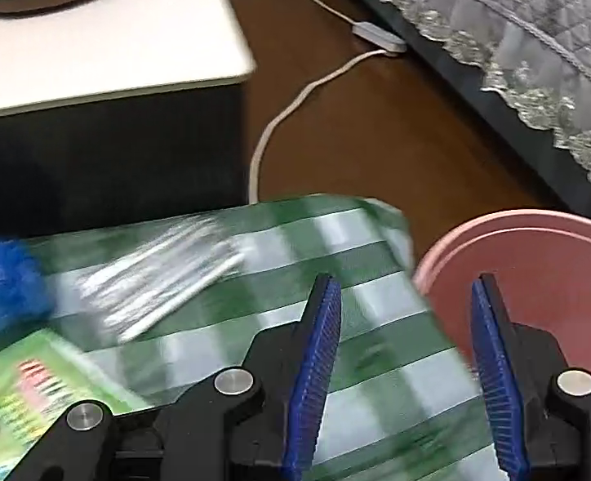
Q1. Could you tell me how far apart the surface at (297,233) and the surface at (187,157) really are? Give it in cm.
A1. 8.5

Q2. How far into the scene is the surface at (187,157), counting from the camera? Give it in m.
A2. 0.297

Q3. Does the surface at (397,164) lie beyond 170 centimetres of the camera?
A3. no

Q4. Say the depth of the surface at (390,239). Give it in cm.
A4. 35.0

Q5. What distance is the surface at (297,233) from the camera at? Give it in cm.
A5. 32.6

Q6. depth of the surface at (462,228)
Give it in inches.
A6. 14.7

